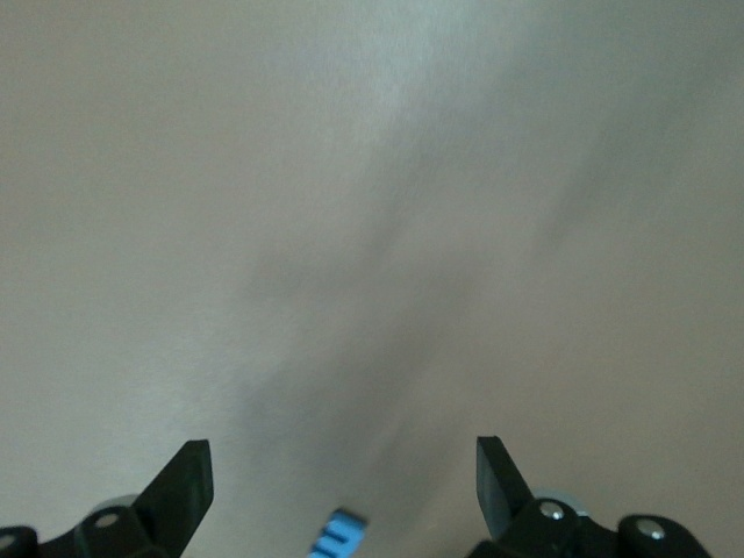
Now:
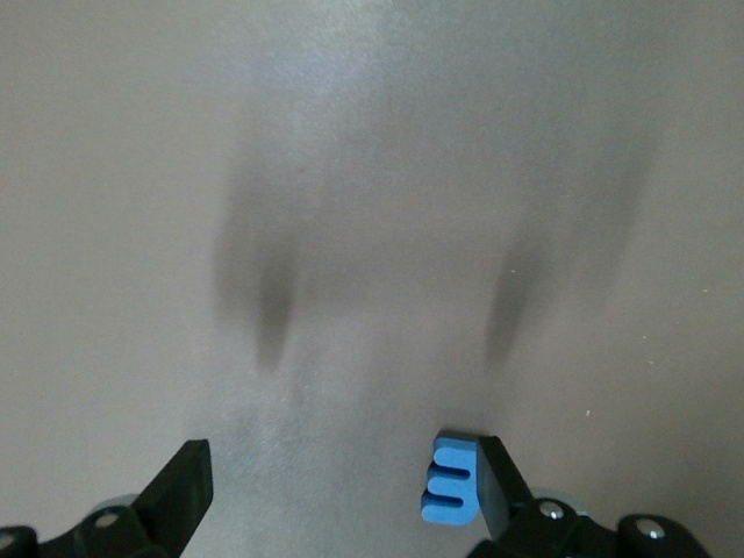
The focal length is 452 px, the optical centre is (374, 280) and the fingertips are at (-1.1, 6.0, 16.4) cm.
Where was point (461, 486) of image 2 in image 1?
[340, 547]
